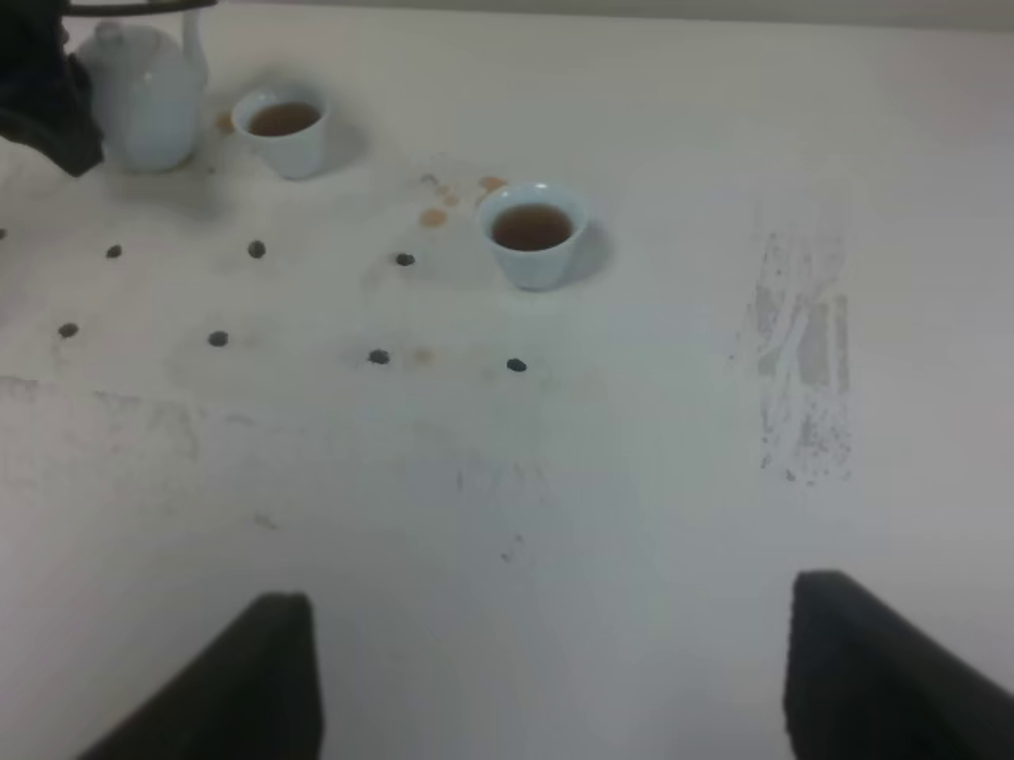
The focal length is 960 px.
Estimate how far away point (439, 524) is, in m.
0.431
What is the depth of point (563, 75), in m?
0.668
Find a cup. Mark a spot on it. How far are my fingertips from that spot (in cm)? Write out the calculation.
Where the fingertips would meet: pixel (530, 622), depth ≈ 12.0 cm
Cup: pixel (297, 151), depth ≈ 58.6 cm
Ahead = object depth − fingertip depth = 58.6 − 12.0 = 46.6 cm
Right of the fingertips ≈ -13.2 cm
Down from the fingertips ≈ -17.0 cm
Straight-line distance = √(ahead² + right² + down²) = √(46.6² + (-13.2)² + (-17.0)²) = 51.3 cm
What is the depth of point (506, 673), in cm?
38.3
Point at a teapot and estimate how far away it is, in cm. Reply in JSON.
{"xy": [149, 83], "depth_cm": 56.8}
